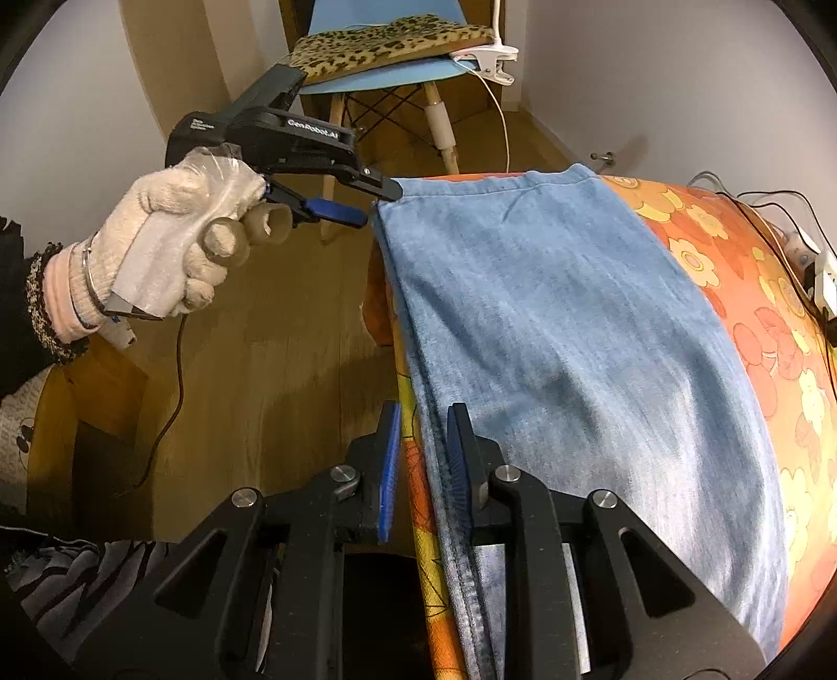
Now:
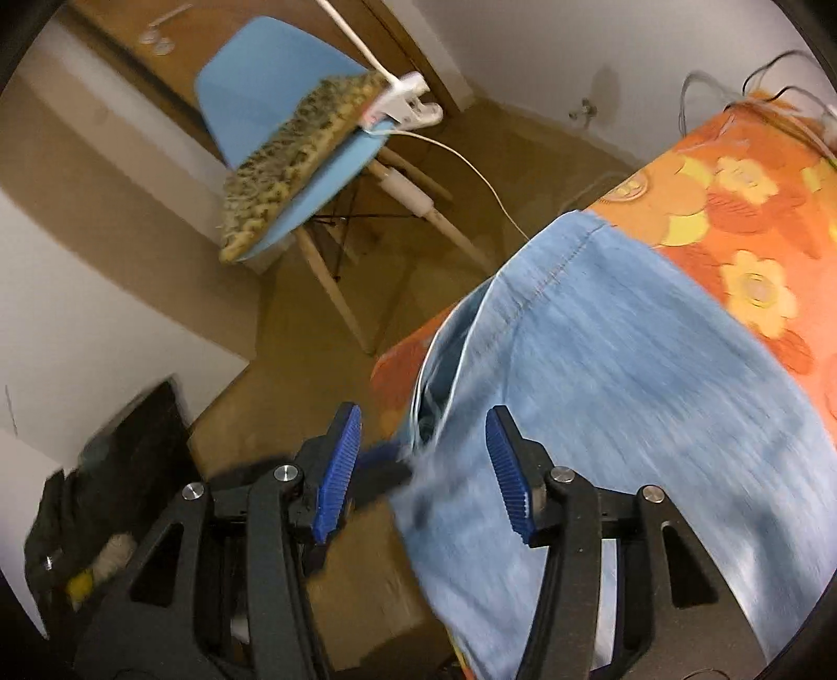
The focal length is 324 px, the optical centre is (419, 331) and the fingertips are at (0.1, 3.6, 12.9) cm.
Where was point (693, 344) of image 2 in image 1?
[644, 250]
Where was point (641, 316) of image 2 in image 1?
[612, 224]
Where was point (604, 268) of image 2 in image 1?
[594, 195]
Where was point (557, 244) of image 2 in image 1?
[565, 175]
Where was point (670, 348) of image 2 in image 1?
[627, 243]
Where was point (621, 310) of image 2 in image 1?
[598, 215]
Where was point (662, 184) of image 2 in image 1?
[646, 191]
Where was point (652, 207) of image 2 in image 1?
[635, 194]
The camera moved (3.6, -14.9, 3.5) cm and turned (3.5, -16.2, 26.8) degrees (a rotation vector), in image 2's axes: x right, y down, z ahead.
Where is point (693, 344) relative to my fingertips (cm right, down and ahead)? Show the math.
Match in image 1: (644, 250)
Lens distortion: too large to triangulate
Depth: about 12.7 cm
Right of the camera: about 14.7 cm
Down from the camera: about 0.7 cm
From the fingertips = (right, down, depth) - fingertips = (14.7, 0.7, 12.7) - (0.1, 3.6, 12.9) = (14.6, -2.9, -0.2) cm
If I closed now, would that point be between the fingertips? no
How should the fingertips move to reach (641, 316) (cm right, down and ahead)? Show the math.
Match in image 1: (612, 224)
Lens distortion: too large to triangulate
Depth: about 15.3 cm
Right of the camera: about 12.7 cm
Down from the camera: about -0.9 cm
From the fingertips = (right, down, depth) - fingertips = (12.7, -0.9, 15.3) - (0.1, 3.6, 12.9) = (12.6, -4.5, 2.4) cm
If I closed now, would that point be between the fingertips? no
